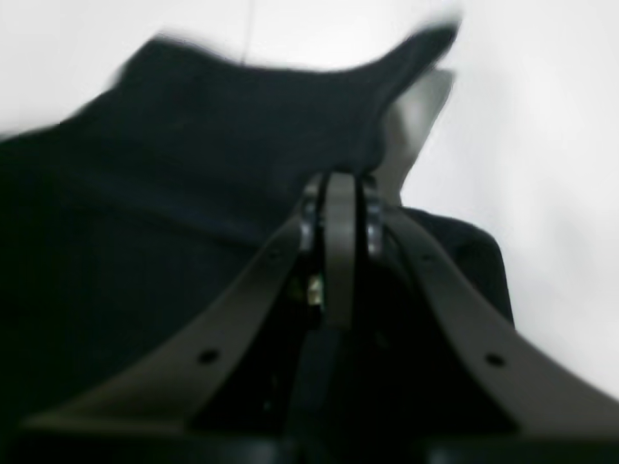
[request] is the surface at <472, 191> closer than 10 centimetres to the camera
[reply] No.
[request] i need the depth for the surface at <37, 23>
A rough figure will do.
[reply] Maybe 24 centimetres.
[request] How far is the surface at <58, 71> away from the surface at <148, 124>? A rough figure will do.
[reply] Somewhere around 9 centimetres.
